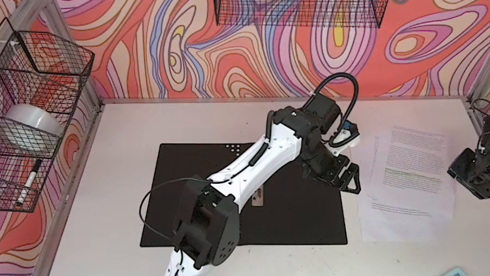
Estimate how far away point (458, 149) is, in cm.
112.7
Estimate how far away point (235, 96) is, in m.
1.268
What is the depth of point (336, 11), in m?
1.059
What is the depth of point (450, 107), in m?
1.251
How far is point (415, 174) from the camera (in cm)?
106.4
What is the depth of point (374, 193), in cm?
102.3
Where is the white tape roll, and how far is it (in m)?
(25, 120), 0.752 m
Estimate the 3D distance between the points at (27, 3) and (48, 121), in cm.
34.1
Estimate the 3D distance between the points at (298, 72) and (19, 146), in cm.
76.0
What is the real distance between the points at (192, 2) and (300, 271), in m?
0.720
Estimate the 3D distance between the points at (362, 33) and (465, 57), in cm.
32.9
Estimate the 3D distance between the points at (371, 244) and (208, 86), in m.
0.666
